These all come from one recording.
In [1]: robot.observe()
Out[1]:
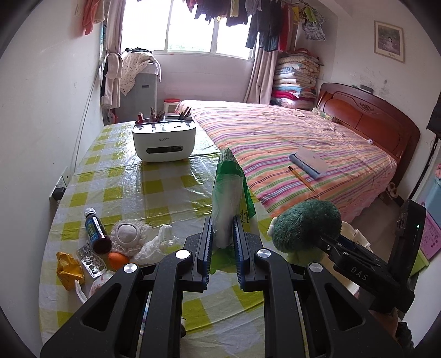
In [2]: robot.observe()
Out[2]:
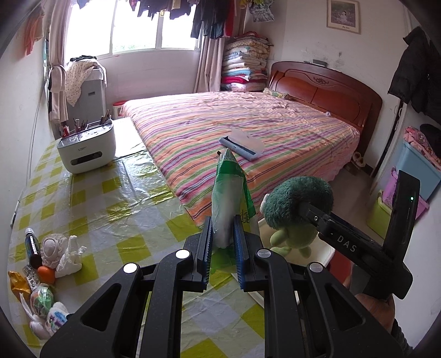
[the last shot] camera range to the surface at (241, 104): 124.7cm
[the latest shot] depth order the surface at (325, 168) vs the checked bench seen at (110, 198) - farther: the surface at (325, 168)
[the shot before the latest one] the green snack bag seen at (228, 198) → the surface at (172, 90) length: 272.9cm
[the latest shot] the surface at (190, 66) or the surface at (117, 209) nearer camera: the surface at (117, 209)
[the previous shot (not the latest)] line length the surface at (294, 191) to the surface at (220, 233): 41.6cm
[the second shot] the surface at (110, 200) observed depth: 34.7cm
